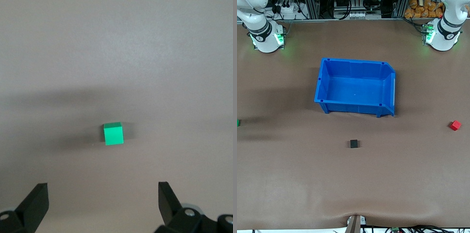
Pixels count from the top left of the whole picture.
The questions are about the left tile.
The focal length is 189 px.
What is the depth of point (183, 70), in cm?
36.8
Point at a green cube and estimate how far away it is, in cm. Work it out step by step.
Position in the image: (113, 134)
Edges: (112, 122), (114, 144)
Size in the image = √((114 - 112)² + (144 - 122)²) = 22 px
True size ≈ 4.5 cm
Depth = focal length × true size / size in the image = 189 × 4.5 / 22 = 38.7 cm
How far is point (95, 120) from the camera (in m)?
0.388
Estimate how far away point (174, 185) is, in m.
0.430
